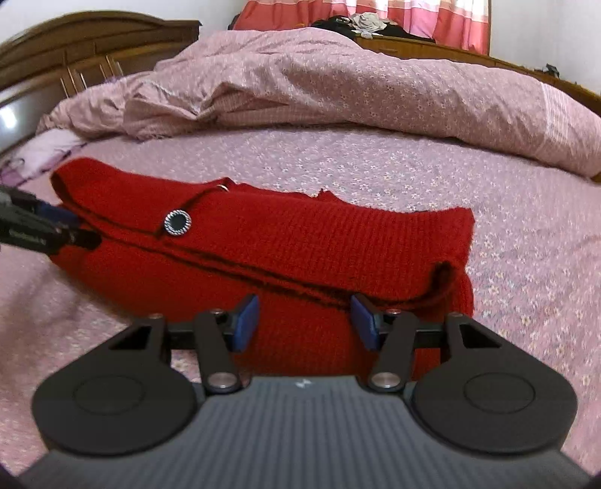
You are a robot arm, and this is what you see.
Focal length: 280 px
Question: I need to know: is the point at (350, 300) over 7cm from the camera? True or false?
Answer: True.

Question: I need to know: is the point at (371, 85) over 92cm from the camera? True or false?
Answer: False.

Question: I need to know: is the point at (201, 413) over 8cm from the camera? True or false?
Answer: False.

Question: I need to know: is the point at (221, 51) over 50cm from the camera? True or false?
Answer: True.

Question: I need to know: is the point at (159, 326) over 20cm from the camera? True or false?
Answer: False.

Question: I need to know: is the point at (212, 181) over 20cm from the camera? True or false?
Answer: True.

